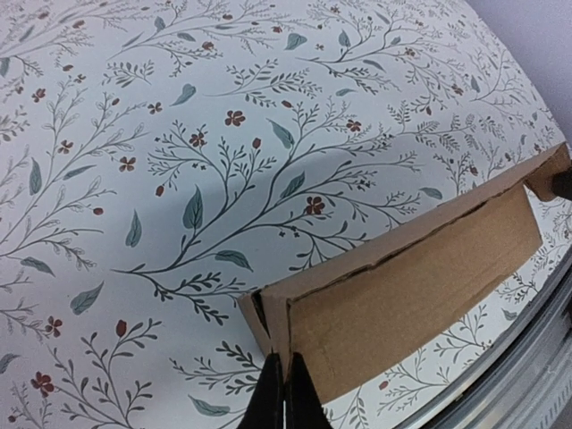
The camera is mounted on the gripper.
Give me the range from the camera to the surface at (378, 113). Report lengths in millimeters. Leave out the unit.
272

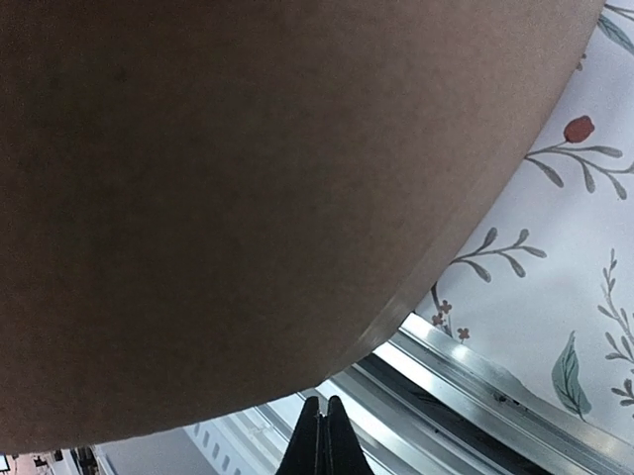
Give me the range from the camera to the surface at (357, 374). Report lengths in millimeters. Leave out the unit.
123

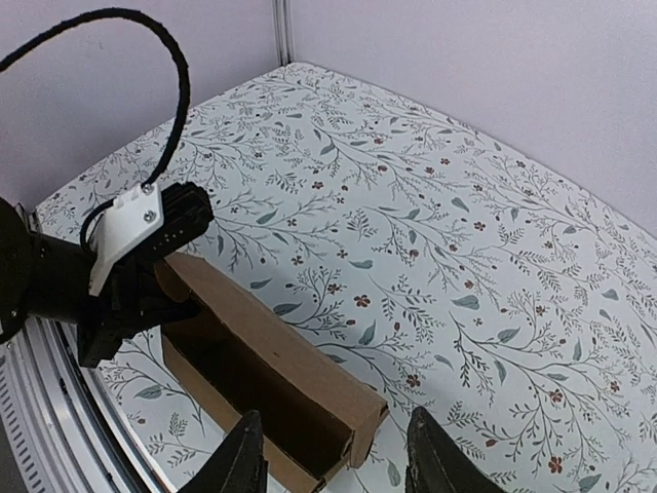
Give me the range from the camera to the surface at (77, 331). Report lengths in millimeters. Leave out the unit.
201

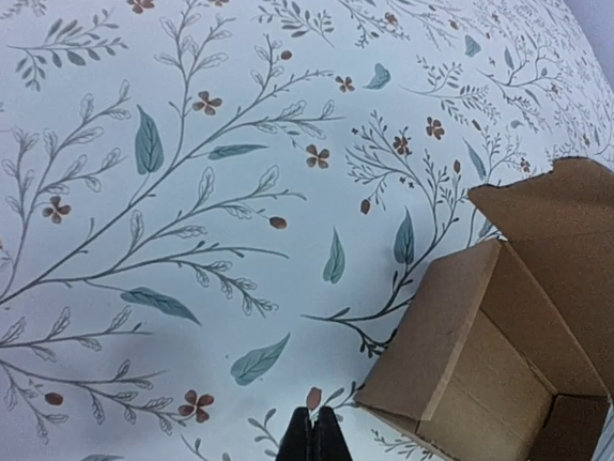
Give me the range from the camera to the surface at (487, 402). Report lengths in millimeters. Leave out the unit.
197

